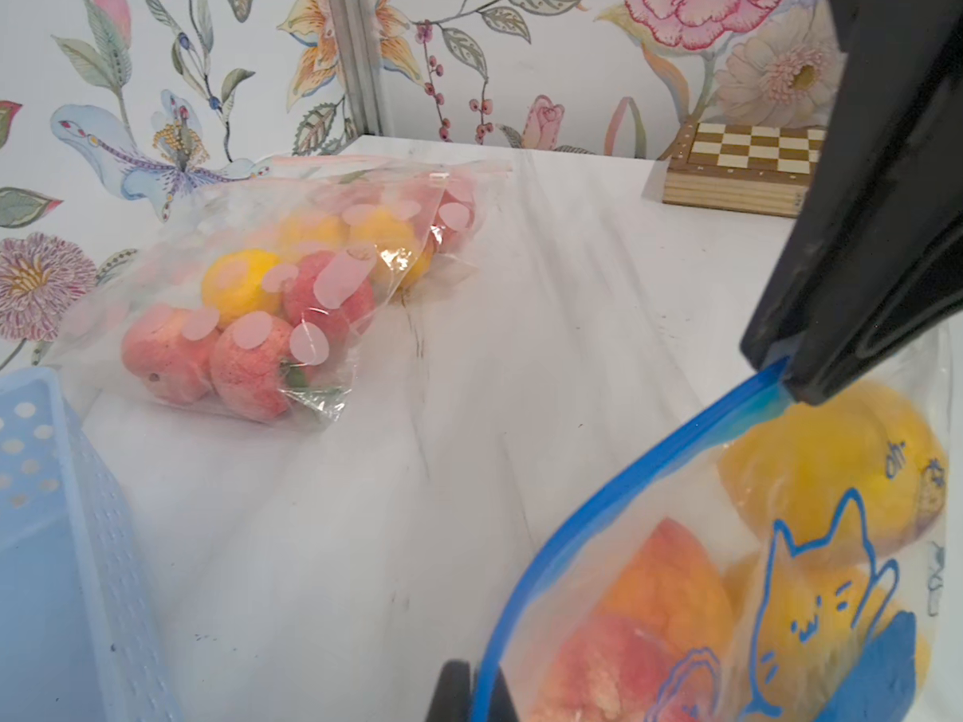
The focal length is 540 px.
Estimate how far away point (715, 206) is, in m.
0.499
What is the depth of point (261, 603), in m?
0.269
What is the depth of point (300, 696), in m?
0.238
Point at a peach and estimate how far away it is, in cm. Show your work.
Pixel: (167, 353)
Edges: (162, 400), (173, 308)
Size in the image = sqrt((173 - 162)^2 + (400 - 308)^2) = 93 px
True size ≈ 5.8 cm
Depth = focal length * true size / size in the image = 540 * 5.8 / 93 = 33.7 cm
